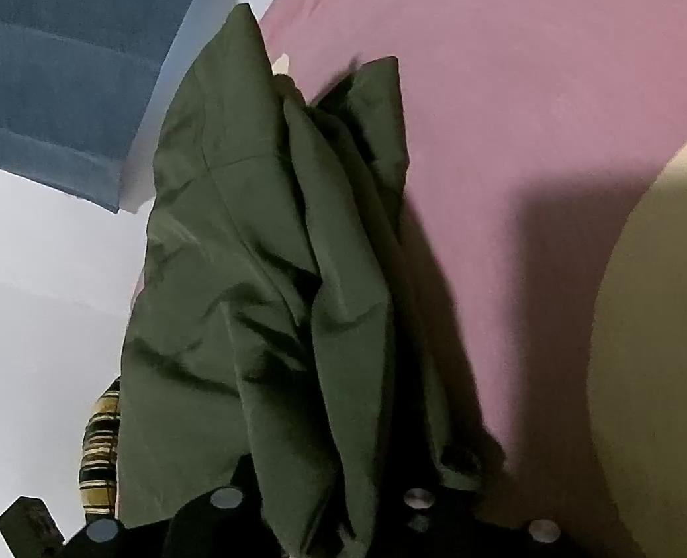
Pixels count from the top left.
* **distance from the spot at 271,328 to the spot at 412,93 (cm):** 10.3
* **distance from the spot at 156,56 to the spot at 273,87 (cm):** 59.9
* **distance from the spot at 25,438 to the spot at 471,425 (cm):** 138.5
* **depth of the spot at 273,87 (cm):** 15.4
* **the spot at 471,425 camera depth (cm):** 9.4
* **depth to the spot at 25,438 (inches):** 35.7
